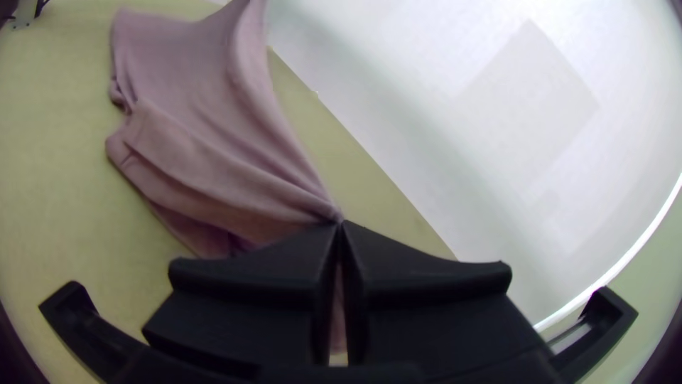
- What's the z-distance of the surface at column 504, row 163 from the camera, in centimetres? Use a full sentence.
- The camera sees the surface at column 504, row 163 at a depth of 46.5cm.
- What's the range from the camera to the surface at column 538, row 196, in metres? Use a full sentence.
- The distance from the camera to the surface at column 538, row 196 is 0.430m.
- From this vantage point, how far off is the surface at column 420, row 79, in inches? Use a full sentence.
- Relative to the camera, the surface at column 420, row 79 sits at a depth of 20.7in.
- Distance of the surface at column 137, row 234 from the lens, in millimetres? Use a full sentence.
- The distance between the lens and the surface at column 137, row 234 is 130mm.
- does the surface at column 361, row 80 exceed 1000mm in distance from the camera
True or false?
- False.
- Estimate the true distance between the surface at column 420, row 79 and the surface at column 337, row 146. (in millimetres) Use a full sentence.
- The distance from the surface at column 420, row 79 to the surface at column 337, row 146 is 261mm.
